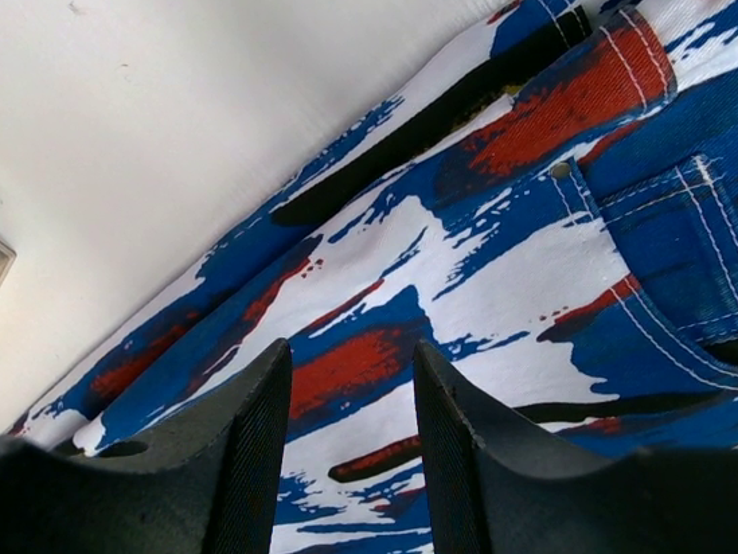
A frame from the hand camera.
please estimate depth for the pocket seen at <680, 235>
The pocket seen at <680, 235> sits about 7.6 inches away.
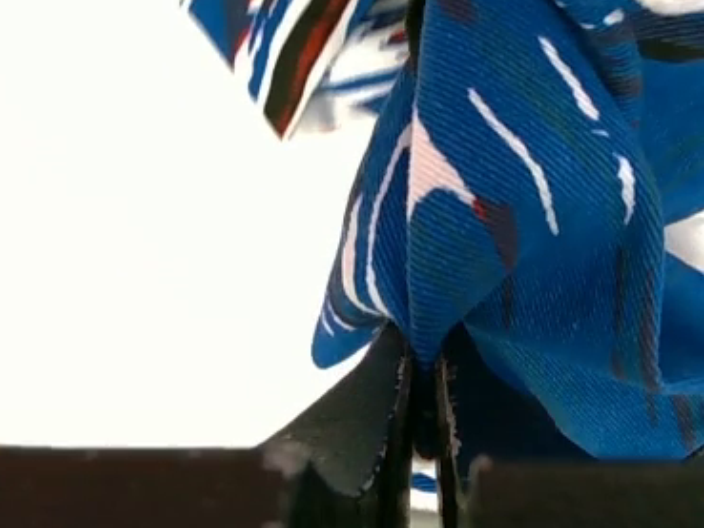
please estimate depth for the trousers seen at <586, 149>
The trousers seen at <586, 149> sits about 5.9 inches away.
